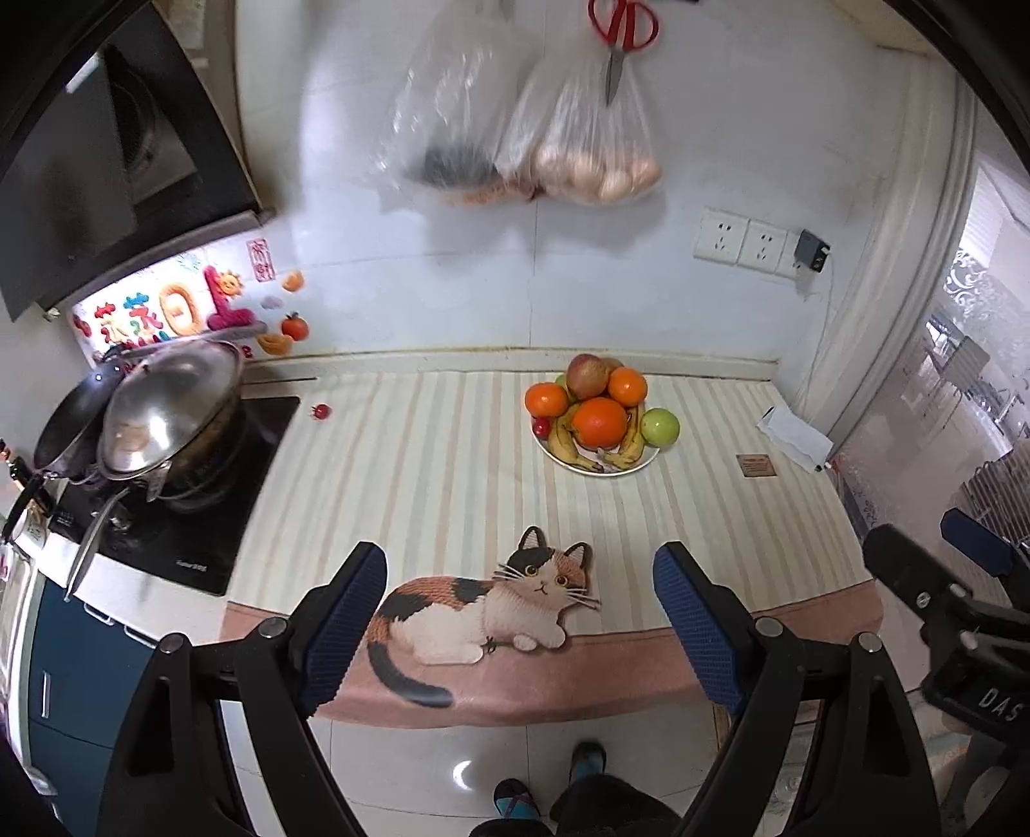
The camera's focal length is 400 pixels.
Input: Would the small brown card seen at 755,464 mostly fit inside a crop of the image's right half?
Output: Yes
Input: In a Ken Burns effect going from the small brown card seen at 755,464 to the red apple seen at 586,375, does the view drift left or right?
Output: Left
